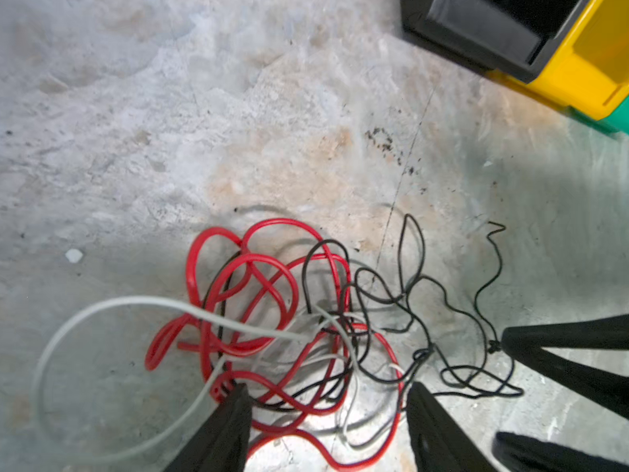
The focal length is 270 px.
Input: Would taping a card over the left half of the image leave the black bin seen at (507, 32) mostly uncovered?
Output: yes
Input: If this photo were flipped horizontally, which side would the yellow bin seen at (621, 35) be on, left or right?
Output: left
